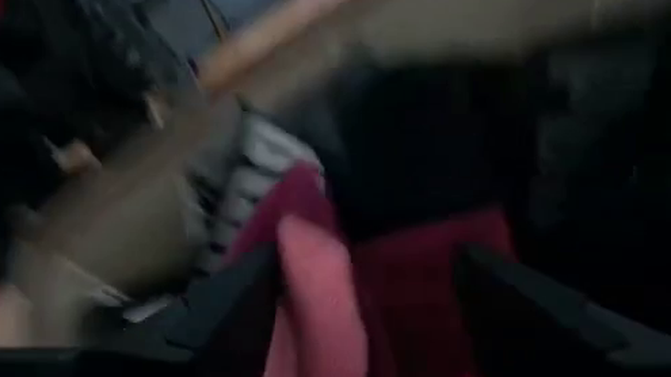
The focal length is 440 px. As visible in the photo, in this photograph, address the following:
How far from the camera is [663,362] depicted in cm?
5.3

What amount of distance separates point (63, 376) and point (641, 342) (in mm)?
69

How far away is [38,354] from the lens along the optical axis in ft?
0.112

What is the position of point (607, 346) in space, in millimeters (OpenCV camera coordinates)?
(37, 21, 60)

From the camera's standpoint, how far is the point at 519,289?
0.257ft

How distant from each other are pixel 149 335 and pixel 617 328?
0.067 meters

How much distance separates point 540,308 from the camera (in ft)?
0.234

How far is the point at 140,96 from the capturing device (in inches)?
18.51

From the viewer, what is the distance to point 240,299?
0.075 meters

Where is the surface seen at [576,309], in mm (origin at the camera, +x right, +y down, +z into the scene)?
(39, 19, 71)

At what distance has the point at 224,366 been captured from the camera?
0.225 ft

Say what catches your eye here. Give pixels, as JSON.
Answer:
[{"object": "red fabric", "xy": [319, 304]}]

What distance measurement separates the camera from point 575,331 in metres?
0.064
